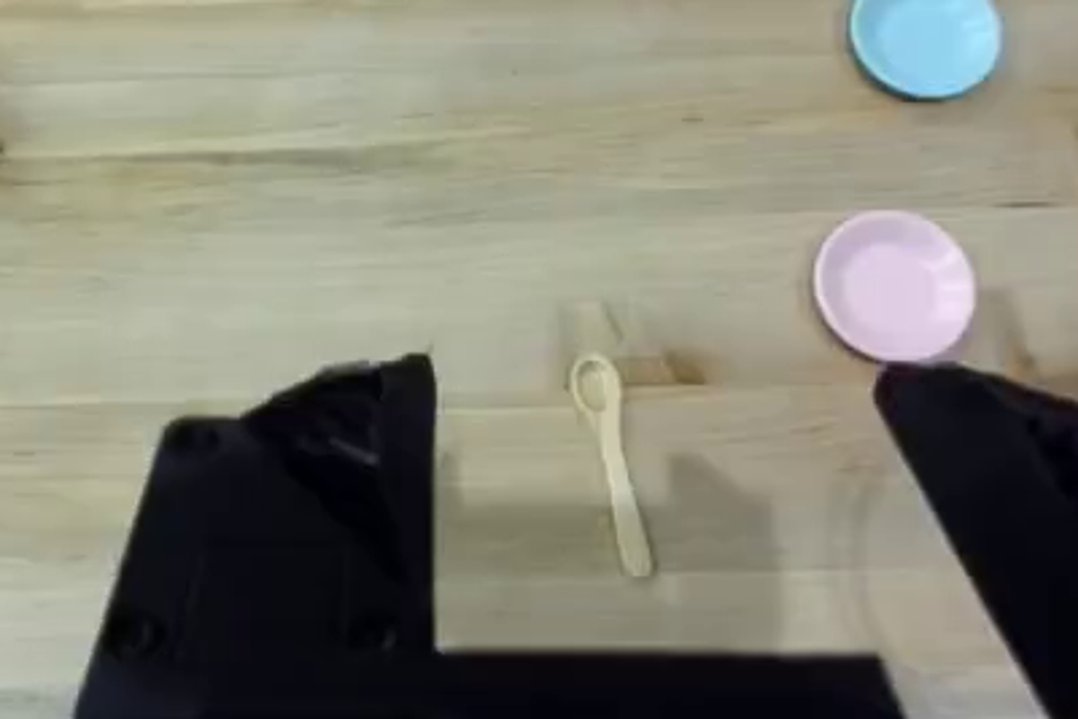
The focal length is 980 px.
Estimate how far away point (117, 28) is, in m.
0.56
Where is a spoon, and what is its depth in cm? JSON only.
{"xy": [596, 389], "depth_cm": 49.7}
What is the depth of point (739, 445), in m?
0.49
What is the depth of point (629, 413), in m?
0.49
